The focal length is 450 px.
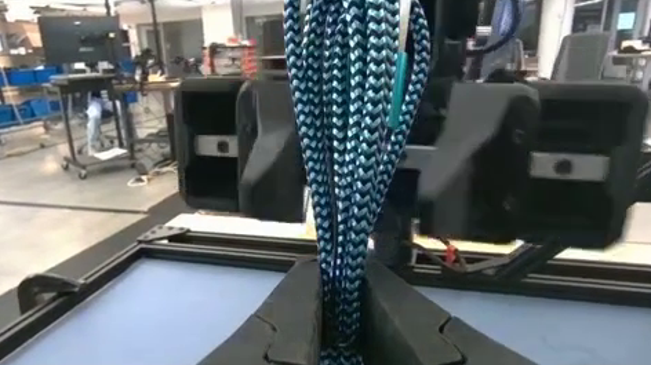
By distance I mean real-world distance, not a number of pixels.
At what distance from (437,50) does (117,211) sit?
12.047ft

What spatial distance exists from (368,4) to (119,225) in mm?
3440

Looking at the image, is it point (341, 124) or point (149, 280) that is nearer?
point (341, 124)

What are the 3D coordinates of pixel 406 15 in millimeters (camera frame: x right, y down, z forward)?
(17, -36, 98)

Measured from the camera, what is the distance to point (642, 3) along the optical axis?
4.614 m

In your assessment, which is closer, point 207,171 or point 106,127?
point 207,171

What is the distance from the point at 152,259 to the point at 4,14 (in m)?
5.749

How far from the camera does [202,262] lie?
0.685 meters

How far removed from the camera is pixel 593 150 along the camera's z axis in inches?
6.62

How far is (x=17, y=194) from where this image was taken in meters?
3.833

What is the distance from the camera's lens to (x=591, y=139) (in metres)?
0.168

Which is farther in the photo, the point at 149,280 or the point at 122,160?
the point at 122,160

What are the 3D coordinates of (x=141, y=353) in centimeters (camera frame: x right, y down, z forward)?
(-20.3, 18.9, 47.2)

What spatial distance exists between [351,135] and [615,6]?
5.628 meters

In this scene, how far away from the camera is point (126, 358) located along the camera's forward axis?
46.4cm

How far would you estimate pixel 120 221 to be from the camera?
10.569ft

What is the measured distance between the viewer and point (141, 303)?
1.877 ft

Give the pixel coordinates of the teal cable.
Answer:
(346, 154)
